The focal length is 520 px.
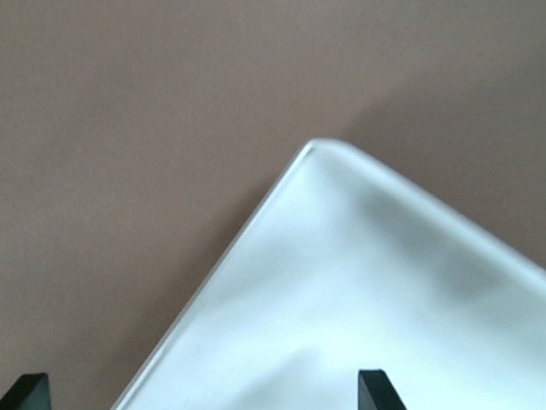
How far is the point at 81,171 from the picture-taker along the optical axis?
259mm

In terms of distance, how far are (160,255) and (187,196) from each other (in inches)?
1.34

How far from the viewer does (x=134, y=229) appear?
26.7 centimetres

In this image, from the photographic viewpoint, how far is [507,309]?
0.204 m

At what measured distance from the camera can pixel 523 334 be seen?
8.12 inches

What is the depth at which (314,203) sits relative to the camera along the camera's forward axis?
0.190 meters

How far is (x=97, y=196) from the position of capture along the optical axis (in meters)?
0.262

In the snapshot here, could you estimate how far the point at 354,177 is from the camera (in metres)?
0.189

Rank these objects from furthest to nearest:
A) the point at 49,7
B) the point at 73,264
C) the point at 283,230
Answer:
1. the point at 73,264
2. the point at 49,7
3. the point at 283,230

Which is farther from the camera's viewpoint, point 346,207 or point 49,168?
point 49,168

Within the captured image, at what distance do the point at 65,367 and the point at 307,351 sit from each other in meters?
0.148

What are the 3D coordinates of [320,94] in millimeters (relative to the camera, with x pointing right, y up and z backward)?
(24, 56, -263)

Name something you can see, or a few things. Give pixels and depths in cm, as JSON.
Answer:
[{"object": "drawer floor", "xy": [410, 311], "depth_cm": 20.4}]

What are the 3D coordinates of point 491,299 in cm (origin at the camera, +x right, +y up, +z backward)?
(8.2, -3.5, -20.3)

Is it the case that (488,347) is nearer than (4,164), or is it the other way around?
(488,347)

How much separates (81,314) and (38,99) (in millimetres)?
114

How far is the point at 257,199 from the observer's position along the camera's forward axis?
0.886 feet

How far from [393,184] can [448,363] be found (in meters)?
0.097
